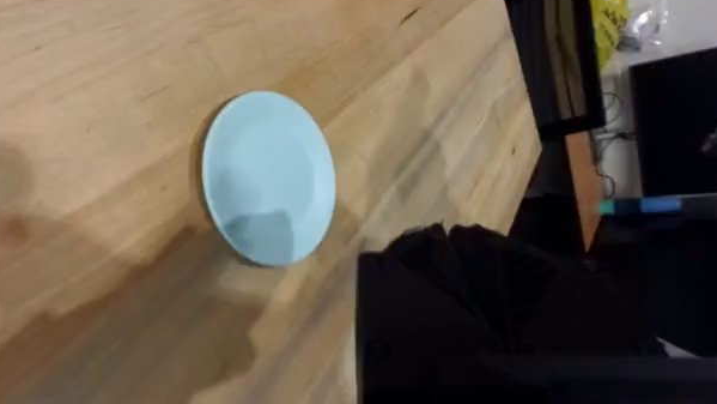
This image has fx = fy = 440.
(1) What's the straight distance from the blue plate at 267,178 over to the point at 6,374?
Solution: Approx. 6.5 inches
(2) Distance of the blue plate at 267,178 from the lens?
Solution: Approx. 11.2 inches
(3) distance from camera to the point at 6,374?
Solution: Approx. 6.8 inches
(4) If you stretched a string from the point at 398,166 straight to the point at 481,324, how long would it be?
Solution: Approx. 11.7 inches
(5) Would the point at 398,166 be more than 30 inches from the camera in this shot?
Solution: No
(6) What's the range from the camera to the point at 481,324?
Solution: Approx. 5.3 inches
